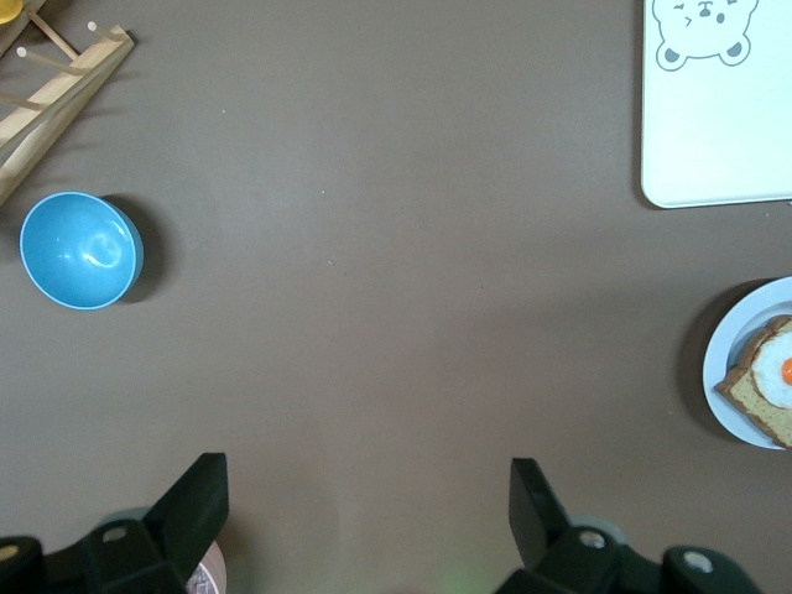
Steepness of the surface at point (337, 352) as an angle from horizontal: 0 degrees
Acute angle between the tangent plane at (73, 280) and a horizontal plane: 29 degrees
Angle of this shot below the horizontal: 80 degrees
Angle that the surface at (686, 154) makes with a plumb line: 89 degrees
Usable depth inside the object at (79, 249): 34 millimeters
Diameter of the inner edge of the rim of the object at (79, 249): 130 millimeters
